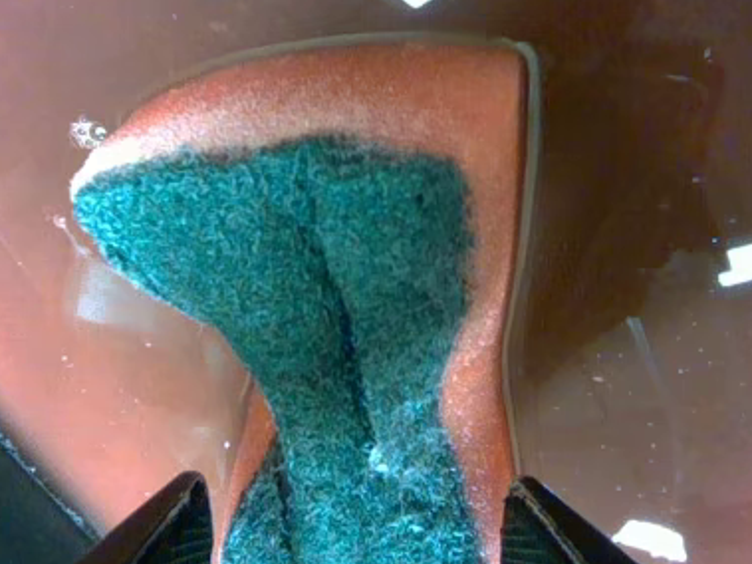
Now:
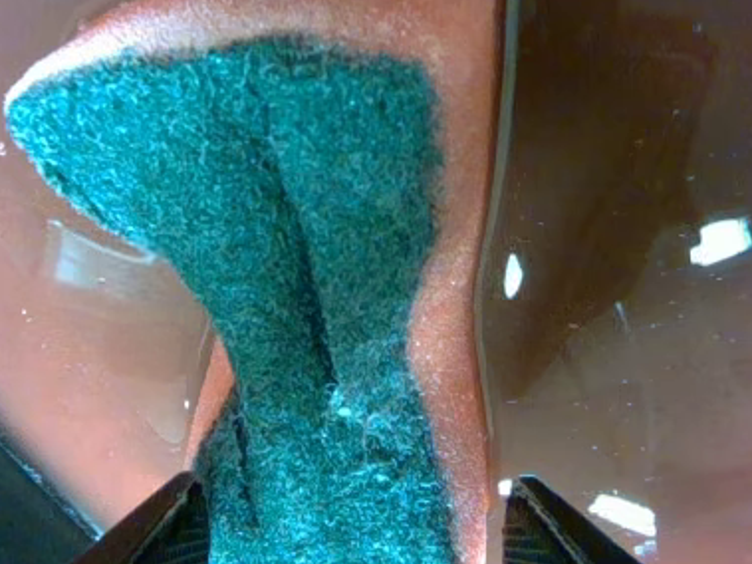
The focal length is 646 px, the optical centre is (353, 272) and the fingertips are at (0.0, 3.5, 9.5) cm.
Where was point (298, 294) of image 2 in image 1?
[340, 364]
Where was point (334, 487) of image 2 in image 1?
[372, 538]
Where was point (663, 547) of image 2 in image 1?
out of view
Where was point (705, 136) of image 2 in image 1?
[724, 159]
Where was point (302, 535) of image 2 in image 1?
out of view
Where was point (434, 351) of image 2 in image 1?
[465, 407]
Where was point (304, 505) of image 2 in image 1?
[344, 556]
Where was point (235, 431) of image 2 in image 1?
[276, 483]
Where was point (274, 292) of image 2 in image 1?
[319, 364]
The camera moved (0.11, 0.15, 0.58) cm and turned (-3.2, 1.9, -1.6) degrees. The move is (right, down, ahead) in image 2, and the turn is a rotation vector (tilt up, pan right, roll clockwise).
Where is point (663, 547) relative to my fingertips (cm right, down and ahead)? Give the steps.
Match in image 1: out of view, so can't triangulate
Depth by eye ≈ 11.9 cm
Right of the camera = (x - centre x) × depth / focal length = (663 - 353) × 11.9 / 646 = 5.7 cm
Down from the camera = (y - centre y) × depth / focal length = (547 - 272) × 11.9 / 646 = 5.1 cm
From the fingertips = (right, down, depth) - fingertips = (5.7, 5.1, 11.9) - (0.0, 3.5, 9.5) = (5.7, 1.6, 2.4) cm
Between the fingers? no
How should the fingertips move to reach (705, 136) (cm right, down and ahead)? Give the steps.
Match in image 1: (724, 159)
Lens distortion: small
Without the rotation = (724, 159) rotated by (3.2, -1.9, 1.6) degrees = (703, 134)
Disparity in x = 703 - 705 = -2 px, too small to triangulate
Depth by eye ≈ 7.8 cm
Right of the camera = (x - centre x) × depth / focal length = (705 - 353) × 7.8 / 646 = 4.3 cm
Down from the camera = (y - centre y) × depth / focal length = (136 - 272) × 7.8 / 646 = -1.6 cm
From the fingertips = (right, down, depth) - fingertips = (4.3, -1.6, 7.8) - (0.0, 3.5, 9.5) = (4.3, -5.1, -1.7) cm
Between the fingers? no
